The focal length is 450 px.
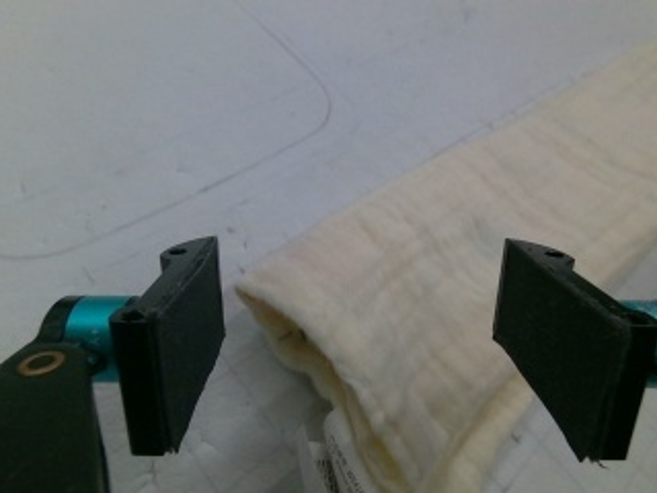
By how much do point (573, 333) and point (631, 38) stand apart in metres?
0.304

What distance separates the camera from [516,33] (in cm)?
26.0

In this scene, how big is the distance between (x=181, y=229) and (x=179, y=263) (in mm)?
59

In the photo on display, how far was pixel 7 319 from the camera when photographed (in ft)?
0.379

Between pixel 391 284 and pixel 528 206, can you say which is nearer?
pixel 391 284

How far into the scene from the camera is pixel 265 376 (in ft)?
0.405

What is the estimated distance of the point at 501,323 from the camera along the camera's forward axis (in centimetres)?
11.2

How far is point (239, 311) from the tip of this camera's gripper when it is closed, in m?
0.039

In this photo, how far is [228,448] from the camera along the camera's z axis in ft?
0.367

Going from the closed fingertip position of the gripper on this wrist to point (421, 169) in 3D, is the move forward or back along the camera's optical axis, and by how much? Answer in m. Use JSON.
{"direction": "forward", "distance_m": 0.042}

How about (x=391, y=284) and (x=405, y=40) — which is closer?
(x=391, y=284)

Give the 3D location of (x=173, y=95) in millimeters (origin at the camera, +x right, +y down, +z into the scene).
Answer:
(-61, -59, 173)

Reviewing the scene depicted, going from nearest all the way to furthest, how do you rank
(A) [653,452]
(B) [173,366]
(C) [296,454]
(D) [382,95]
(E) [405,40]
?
(B) [173,366], (C) [296,454], (A) [653,452], (D) [382,95], (E) [405,40]

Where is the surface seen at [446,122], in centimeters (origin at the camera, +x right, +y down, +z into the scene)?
(5.3, -5.6, 20.1)

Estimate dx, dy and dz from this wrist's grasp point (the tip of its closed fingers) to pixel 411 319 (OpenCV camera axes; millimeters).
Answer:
(17, 13, 12)

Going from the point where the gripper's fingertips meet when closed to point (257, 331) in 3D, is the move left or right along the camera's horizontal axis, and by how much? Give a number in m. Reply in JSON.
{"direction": "left", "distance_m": 0.027}

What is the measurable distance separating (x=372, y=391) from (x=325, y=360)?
0.052 ft

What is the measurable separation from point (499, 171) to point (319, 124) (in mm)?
72

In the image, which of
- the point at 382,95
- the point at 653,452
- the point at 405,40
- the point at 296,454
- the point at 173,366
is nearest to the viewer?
the point at 173,366

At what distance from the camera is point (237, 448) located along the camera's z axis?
0.112m

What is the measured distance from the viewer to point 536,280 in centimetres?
8.8

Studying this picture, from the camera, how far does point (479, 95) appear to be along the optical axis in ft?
0.717

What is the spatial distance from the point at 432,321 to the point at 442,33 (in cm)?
18.0

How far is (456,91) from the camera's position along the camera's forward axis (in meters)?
0.216

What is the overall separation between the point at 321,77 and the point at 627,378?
0.169 metres

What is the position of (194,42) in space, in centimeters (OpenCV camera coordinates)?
(-5.9, -8.9, 19.2)

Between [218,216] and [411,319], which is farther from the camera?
[218,216]
